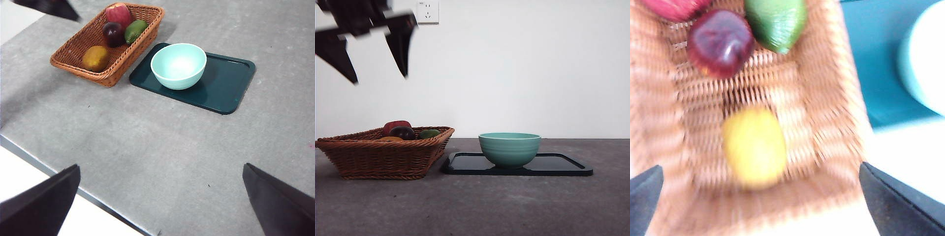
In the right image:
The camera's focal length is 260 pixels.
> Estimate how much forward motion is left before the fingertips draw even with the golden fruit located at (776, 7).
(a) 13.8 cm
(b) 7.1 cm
a
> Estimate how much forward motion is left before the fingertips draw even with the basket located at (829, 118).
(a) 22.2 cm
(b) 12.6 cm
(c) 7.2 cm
b
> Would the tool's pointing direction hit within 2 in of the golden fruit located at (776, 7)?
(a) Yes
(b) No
b
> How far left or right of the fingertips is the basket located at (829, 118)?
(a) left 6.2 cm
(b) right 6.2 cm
b
